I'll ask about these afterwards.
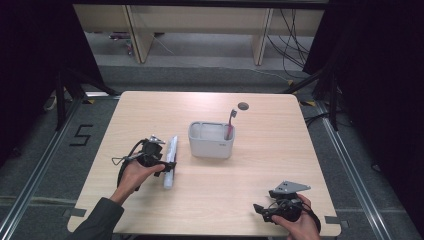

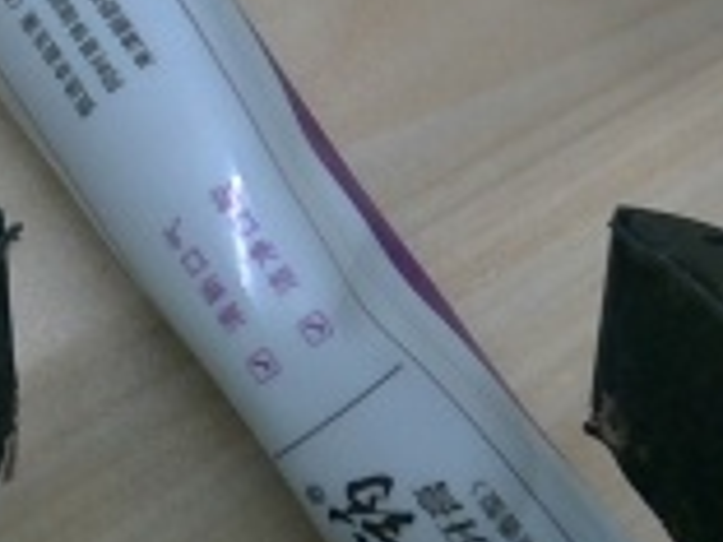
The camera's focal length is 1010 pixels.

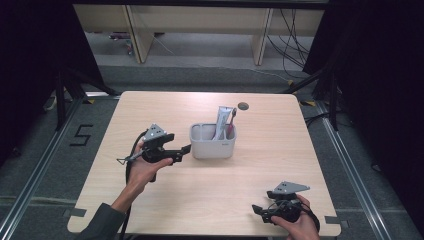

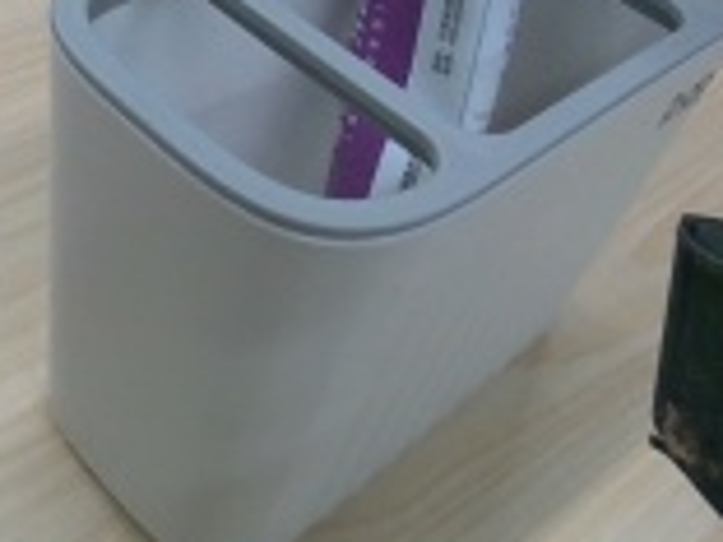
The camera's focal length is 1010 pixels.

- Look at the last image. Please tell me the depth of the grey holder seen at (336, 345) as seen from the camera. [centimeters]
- 16.2 cm or so.
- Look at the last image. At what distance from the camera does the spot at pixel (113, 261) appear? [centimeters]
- Roughly 17.3 cm from the viewpoint.
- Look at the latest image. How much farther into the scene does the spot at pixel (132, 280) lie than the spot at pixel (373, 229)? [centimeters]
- 3.1 cm behind.
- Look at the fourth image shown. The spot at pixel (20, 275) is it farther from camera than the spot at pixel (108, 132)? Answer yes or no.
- Yes
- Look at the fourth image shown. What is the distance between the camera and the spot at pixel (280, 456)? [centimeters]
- 18.7 cm, roughly.
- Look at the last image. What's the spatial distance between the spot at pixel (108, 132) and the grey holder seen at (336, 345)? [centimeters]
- Just about 4.9 cm.
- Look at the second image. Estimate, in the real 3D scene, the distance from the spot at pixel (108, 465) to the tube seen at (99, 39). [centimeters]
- Estimated: 5.4 cm.
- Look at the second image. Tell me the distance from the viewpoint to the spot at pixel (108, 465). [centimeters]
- Maybe 12.8 cm.
